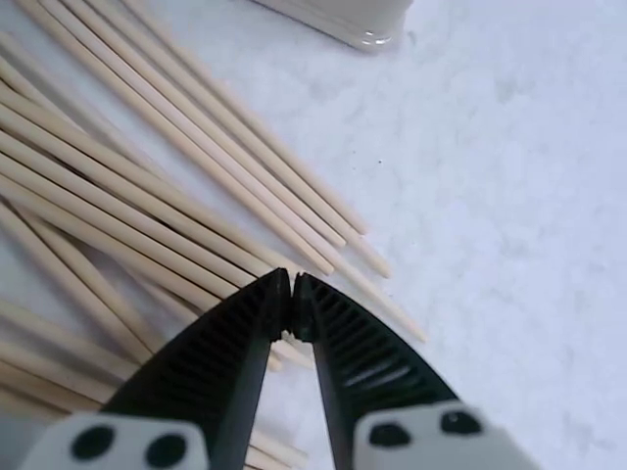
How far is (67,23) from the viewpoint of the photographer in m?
0.170

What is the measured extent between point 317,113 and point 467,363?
123 mm

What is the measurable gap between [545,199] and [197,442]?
0.656ft

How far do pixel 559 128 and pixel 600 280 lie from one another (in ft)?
0.268

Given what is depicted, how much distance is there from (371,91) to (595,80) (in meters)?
0.148

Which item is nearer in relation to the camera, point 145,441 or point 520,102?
point 145,441

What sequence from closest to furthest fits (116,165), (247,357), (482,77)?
(247,357) < (116,165) < (482,77)

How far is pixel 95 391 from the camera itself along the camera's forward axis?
0.139 metres

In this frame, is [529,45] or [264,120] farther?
[529,45]

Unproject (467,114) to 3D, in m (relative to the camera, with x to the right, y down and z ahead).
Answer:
(0.071, -0.060, 0.217)

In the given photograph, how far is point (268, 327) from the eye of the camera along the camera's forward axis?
4.55 inches

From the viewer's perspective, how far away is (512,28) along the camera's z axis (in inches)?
9.61

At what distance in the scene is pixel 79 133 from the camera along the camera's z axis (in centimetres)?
15.6

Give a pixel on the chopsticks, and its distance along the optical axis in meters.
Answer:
(147, 186), 0.156 meters

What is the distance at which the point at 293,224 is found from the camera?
169 millimetres

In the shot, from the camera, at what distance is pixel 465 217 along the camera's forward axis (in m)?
0.200

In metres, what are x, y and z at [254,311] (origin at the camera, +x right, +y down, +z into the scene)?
(-0.018, 0.020, 0.116)

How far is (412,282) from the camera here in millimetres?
184
